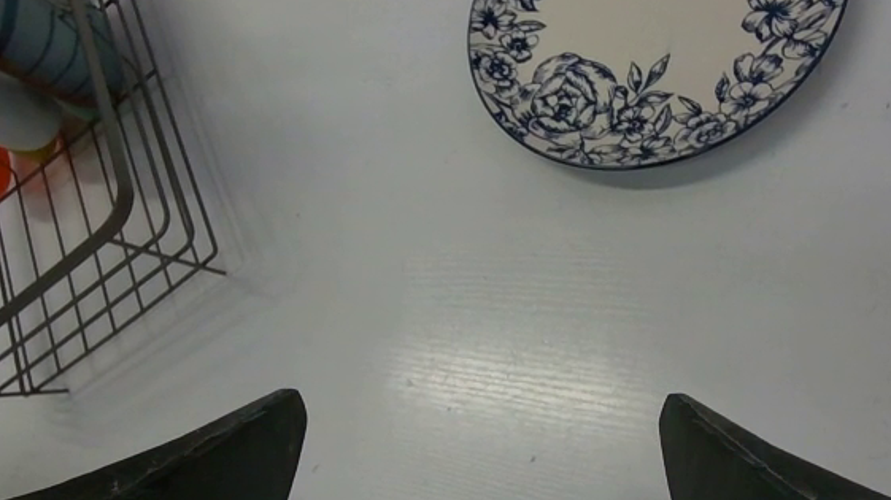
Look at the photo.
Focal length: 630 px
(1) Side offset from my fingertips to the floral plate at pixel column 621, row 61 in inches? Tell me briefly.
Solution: Around 2.9 in right.
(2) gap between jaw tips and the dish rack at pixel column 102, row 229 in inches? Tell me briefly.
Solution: 12.0 in from the fingertips.
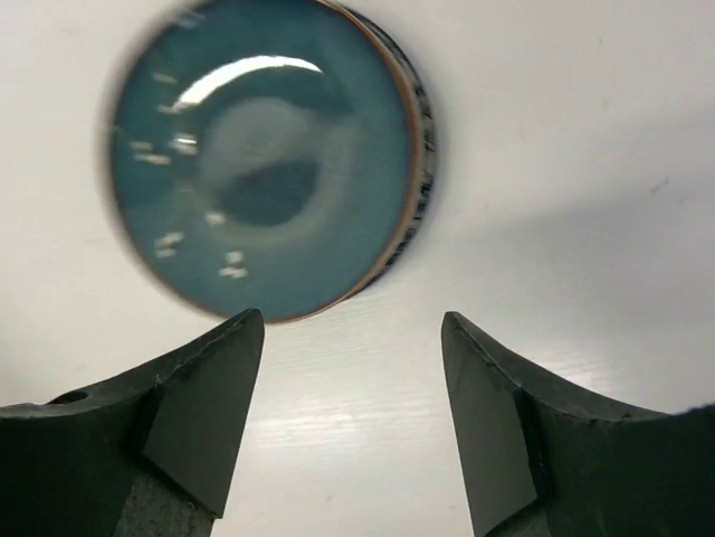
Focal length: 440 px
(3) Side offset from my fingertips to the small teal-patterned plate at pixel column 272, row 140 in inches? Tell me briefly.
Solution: Around 2.5 in left.
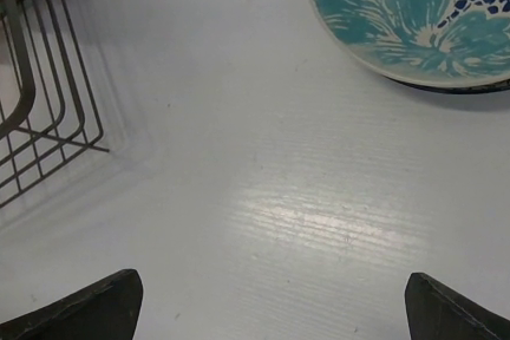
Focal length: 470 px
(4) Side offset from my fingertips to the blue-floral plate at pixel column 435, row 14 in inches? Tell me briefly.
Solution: Around 3.9 in right.
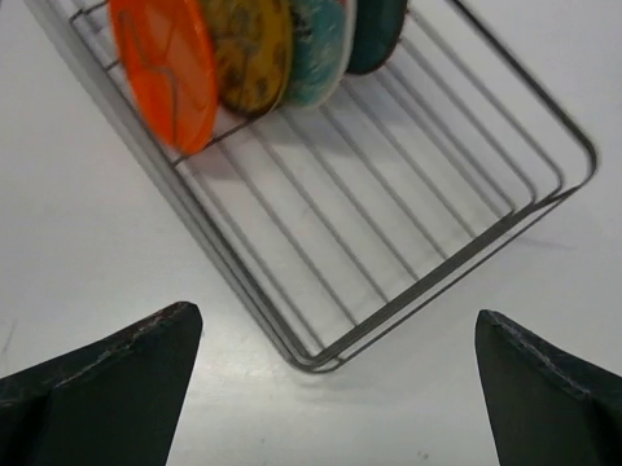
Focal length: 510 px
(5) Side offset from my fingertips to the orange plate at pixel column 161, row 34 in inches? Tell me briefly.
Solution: Around 5.3 in left.
